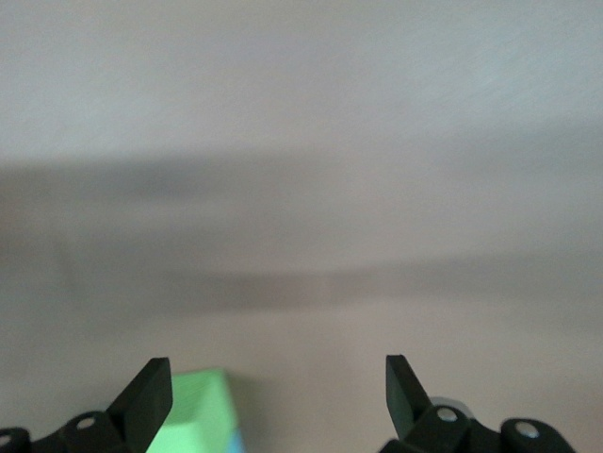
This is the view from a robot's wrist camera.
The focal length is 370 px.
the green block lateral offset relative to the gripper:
left by 6.1 cm
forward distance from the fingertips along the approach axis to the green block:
8.1 cm
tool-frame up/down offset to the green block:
down by 8.8 cm
